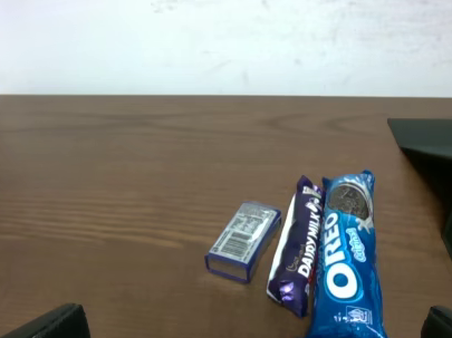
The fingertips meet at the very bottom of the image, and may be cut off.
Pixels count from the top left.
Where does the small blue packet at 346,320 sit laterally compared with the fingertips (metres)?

right: 0.062 m

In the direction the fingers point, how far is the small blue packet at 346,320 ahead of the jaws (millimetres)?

about 103 mm

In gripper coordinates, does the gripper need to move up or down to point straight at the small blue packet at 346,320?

down

